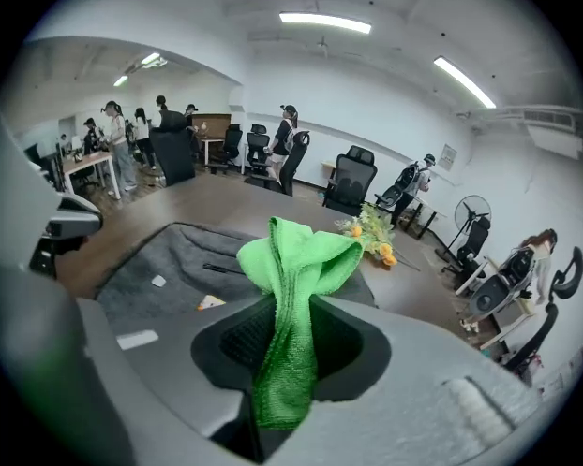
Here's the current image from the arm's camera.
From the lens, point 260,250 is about 12 cm away.
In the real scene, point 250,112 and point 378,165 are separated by 311 cm, point to point.
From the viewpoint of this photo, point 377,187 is 285 cm away.
